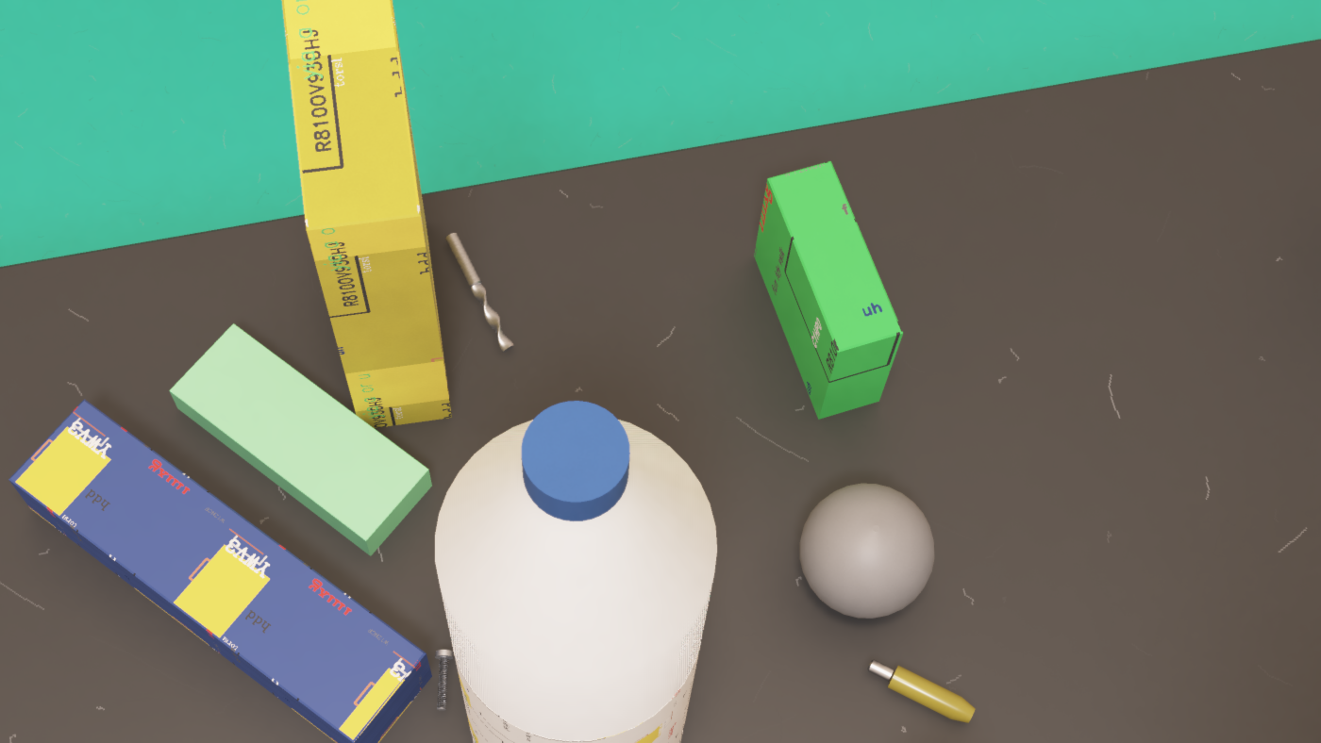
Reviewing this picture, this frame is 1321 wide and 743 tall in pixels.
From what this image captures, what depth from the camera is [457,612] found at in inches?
23.76

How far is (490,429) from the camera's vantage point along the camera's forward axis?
0.881 meters

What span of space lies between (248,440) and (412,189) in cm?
19.1

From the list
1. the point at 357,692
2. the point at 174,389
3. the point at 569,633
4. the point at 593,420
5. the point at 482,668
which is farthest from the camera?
the point at 174,389

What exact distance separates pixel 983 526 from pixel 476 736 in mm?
251

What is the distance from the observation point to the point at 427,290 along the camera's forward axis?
76.4 centimetres

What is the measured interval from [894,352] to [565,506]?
328 mm

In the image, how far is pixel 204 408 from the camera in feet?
2.813

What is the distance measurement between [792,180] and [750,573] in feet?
0.561

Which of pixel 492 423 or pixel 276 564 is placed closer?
pixel 276 564

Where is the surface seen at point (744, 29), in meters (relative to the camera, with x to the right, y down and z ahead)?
(0.075, -0.306, 1.771)

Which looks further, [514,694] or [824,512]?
[824,512]

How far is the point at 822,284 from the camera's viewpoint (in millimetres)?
833

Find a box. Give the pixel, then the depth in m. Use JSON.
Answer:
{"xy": [366, 206], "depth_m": 0.709}

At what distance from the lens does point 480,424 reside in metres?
0.881

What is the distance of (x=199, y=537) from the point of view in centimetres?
81.6

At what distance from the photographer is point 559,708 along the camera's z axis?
2.067 ft

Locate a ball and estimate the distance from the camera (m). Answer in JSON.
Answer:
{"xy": [866, 551], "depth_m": 0.806}

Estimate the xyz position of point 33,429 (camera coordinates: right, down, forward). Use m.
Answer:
(-0.277, 0.026, 0.873)
